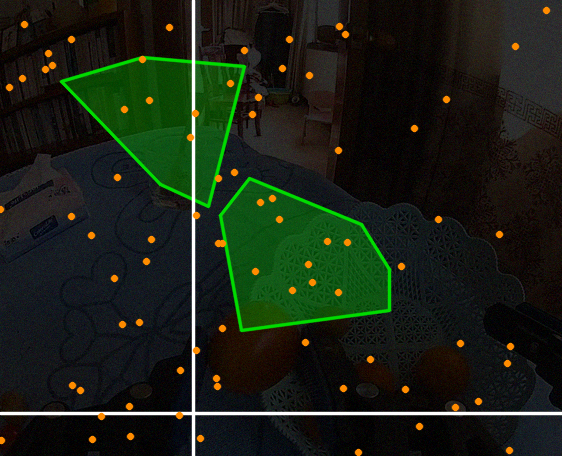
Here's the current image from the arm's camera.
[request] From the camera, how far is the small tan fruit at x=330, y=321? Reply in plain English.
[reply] It's about 205 millimetres away.
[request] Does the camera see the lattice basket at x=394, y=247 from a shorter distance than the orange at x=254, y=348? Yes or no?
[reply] No.
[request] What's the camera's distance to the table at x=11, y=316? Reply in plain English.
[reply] Estimated at 189 millimetres.
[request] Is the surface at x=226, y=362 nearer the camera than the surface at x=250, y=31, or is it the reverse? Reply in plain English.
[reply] The surface at x=226, y=362 is in front.
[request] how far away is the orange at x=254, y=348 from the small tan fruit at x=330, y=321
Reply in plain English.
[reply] roughly 109 millimetres
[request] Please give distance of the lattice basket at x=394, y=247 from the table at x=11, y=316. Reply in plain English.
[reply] Approximately 365 millimetres.
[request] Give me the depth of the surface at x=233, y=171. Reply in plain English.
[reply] The surface at x=233, y=171 sits about 407 millimetres away.
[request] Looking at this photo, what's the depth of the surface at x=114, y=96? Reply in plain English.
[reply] Its depth is about 985 millimetres.
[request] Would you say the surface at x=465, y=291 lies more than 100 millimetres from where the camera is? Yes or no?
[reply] Yes.
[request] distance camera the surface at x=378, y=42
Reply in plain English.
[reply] Approximately 587 millimetres.
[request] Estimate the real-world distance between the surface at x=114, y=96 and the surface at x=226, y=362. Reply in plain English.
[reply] Somewhere around 1230 millimetres.
